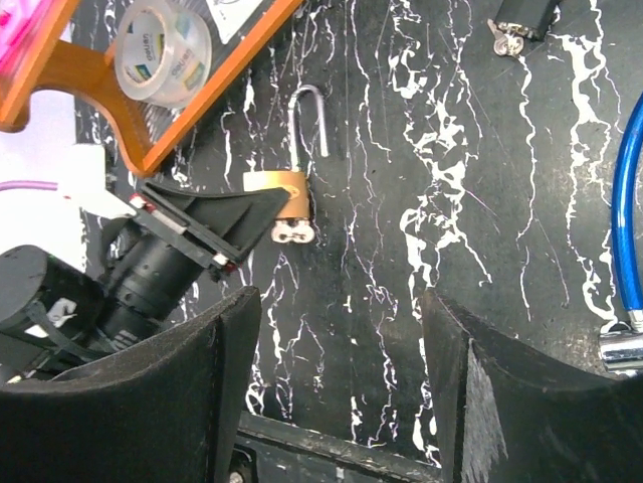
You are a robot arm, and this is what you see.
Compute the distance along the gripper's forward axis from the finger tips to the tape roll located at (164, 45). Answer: Roughly 38.4 centimeters ahead of the tips.
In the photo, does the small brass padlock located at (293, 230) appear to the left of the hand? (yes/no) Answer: yes
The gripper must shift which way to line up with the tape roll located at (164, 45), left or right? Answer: Looks like left.
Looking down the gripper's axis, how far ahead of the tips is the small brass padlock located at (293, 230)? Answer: It's 19.5 centimeters.
